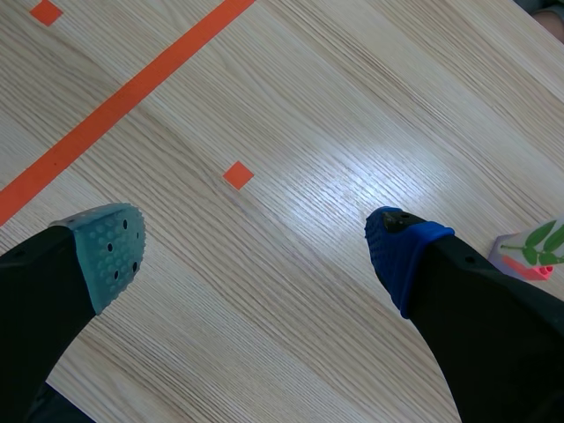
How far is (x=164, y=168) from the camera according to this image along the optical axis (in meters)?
0.295

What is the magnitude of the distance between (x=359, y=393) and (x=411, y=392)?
4.9 centimetres

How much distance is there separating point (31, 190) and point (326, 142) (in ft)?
0.830

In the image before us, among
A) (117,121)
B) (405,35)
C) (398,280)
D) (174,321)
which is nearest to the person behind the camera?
(398,280)

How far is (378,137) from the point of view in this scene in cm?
34.5

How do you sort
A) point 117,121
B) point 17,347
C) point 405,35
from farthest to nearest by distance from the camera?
point 405,35 → point 117,121 → point 17,347

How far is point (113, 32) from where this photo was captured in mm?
311

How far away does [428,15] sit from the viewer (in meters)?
0.394

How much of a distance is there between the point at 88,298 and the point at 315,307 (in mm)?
225

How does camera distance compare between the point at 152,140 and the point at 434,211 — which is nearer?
the point at 152,140

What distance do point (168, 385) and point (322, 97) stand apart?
28.7cm

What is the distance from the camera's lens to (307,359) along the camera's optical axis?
28.5 cm

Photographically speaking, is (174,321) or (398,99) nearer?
(174,321)

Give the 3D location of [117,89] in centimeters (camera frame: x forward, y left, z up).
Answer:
(30.1, 14.9, 10.6)

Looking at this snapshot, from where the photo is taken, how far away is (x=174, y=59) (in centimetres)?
31.8

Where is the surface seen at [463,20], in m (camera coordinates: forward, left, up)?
(0.403, -0.210, 0.224)

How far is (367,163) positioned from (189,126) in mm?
171

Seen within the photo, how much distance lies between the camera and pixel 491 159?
36.8 cm

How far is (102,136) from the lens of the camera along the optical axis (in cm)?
29.0

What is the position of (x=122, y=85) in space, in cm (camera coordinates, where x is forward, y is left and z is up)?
(30.2, 14.5, 10.9)

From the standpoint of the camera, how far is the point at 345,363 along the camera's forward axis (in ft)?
0.952

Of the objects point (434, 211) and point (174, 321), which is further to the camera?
point (434, 211)

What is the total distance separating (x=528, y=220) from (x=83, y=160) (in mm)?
434
